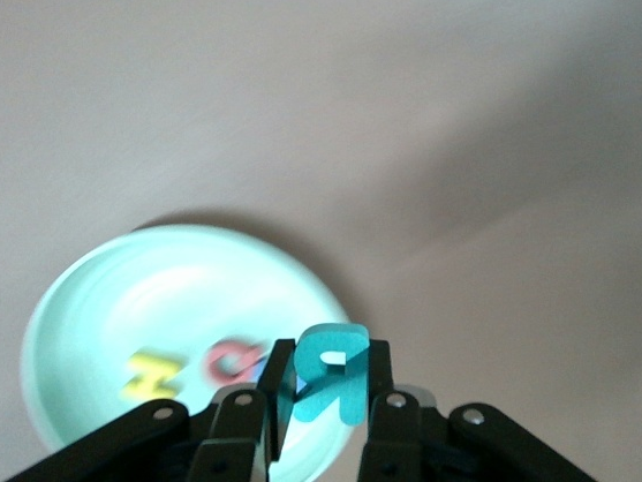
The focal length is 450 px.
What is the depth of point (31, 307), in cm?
28.5
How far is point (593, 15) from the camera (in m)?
0.25
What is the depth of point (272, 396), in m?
0.12
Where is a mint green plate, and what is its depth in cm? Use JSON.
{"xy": [166, 292], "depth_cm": 27.8}
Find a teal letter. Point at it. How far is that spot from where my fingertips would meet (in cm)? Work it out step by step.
Where the fingertips would meet: at (330, 379), depth ≈ 16.4 cm
Teal letter: at (330, 381), depth ≈ 14.6 cm
Forward = object depth - fingertip depth = 14.6 - 16.4 = -1.8 cm
Right of the fingertips ≈ 0.1 cm
Down from the fingertips ≈ -0.6 cm
Distance = sqrt(forward^2 + right^2 + down^2) = sqrt((-1.8)^2 + 0.1^2 + (-0.6)^2) = 1.9 cm
